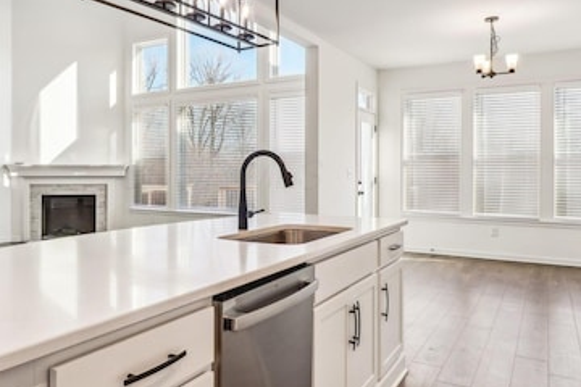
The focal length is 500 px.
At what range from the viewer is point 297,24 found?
507cm

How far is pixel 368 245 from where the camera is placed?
2.40 m

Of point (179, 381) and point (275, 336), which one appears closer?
point (179, 381)

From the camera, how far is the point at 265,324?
1.50 meters

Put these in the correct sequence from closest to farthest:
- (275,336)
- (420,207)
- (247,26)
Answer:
(275,336) → (247,26) → (420,207)

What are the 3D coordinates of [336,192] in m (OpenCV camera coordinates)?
(0.51, -0.02, 6.05)

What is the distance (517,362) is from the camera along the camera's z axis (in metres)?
3.35

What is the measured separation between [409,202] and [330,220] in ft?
15.7

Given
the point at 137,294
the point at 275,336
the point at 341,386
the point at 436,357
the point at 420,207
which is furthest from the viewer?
the point at 420,207

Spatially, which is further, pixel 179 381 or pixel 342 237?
pixel 342 237

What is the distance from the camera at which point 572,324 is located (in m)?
4.17

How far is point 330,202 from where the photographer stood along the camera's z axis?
588 centimetres

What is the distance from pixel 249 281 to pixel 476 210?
6.15 metres

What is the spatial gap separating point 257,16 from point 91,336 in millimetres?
3988

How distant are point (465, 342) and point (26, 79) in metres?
6.90

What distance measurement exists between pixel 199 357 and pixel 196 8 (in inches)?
58.2

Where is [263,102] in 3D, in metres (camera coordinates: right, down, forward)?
(-0.39, -1.27, 6.99)

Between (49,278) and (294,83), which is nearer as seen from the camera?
(49,278)

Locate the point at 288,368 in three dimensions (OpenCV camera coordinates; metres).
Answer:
(-0.02, 0.55, 1.64)

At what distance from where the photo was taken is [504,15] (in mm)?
5051

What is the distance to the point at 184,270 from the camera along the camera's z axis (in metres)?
1.41

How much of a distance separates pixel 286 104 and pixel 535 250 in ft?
11.8

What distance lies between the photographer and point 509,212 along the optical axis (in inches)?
271
